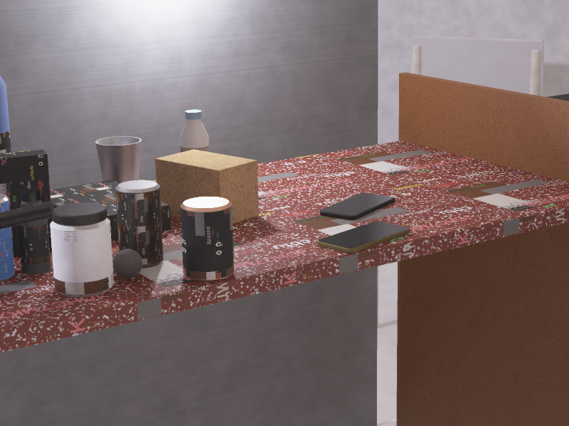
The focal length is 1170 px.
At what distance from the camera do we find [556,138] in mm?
2224

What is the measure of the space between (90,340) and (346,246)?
2.675 ft

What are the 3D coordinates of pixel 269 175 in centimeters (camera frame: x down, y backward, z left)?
(-7.5, -232.0, 2.9)

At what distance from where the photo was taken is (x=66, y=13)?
224.2 cm

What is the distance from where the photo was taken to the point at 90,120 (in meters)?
2.316

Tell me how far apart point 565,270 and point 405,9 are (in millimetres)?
2034

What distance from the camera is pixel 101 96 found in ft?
7.606

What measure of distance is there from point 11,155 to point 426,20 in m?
2.546

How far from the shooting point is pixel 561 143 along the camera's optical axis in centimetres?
221.5

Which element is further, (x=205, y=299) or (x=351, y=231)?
(x=351, y=231)

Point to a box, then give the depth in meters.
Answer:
[209,181], 1.951 meters

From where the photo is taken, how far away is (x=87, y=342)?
2.418 metres

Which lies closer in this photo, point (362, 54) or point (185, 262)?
point (185, 262)

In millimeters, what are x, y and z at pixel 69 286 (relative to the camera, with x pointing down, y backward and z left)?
(102, -1619, 298)

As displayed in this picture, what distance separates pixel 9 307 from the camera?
5.220 feet

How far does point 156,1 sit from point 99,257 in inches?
34.30

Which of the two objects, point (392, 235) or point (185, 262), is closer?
point (185, 262)

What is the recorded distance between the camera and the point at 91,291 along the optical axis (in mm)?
1622

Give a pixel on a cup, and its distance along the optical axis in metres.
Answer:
(119, 157), 2.131 metres
